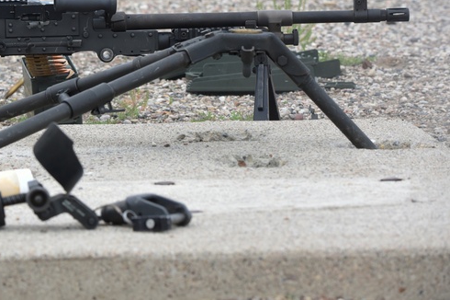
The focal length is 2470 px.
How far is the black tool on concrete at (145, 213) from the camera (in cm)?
628.9
